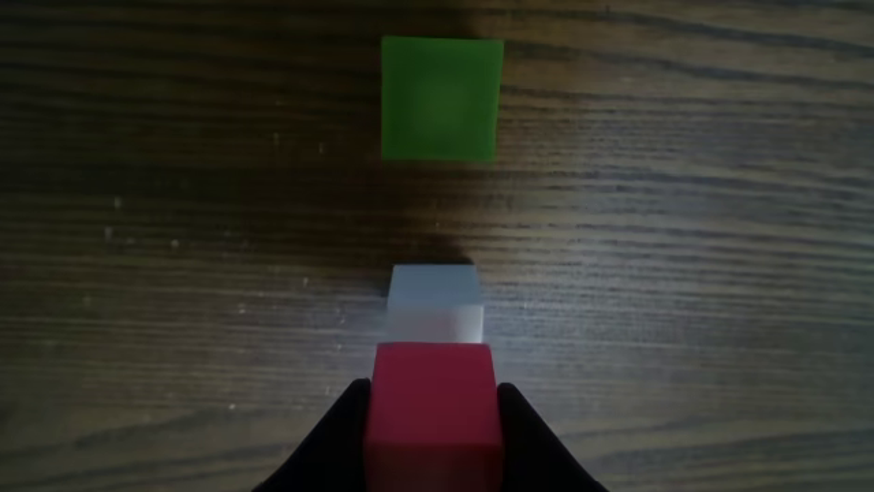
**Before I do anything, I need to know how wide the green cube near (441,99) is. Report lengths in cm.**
2.6 cm

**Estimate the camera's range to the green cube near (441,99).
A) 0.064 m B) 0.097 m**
B

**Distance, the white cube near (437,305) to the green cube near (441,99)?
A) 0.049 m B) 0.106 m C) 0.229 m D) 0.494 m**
A

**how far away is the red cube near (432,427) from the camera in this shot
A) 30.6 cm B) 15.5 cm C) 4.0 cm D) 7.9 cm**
D

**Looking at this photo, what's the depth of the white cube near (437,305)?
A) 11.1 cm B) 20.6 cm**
A

